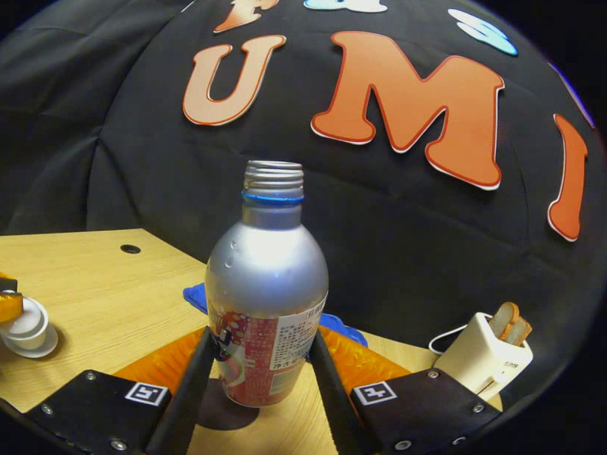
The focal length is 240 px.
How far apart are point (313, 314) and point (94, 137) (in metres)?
1.044

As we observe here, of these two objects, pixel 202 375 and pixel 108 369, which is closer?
pixel 202 375

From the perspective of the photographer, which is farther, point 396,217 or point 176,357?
point 396,217

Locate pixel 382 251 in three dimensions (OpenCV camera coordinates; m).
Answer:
(0.144, 0.049, 0.415)

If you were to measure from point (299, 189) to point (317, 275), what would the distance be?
0.042m

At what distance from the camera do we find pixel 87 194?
674 millimetres

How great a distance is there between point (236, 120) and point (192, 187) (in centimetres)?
22.5

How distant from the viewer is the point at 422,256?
0.388m

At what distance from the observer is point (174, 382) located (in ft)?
0.237

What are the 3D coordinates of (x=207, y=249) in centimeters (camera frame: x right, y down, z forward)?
(-24.4, 6.5, 57.3)

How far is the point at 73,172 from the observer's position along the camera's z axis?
1.859ft

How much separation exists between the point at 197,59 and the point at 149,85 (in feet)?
0.735

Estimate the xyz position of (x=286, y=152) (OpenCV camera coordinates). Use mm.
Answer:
(-30, -166, 442)

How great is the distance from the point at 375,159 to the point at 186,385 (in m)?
0.414

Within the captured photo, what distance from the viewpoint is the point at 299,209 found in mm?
100

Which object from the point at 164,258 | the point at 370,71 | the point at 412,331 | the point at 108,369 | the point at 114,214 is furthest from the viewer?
the point at 114,214

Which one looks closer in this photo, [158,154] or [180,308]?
[180,308]

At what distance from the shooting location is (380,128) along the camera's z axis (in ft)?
1.194

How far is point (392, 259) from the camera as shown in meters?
0.411

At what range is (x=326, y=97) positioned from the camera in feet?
1.268

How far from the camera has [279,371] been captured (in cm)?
10.7

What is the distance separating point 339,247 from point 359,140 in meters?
0.221

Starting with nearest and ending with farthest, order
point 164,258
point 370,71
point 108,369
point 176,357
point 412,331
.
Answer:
point 176,357 → point 108,369 → point 370,71 → point 412,331 → point 164,258
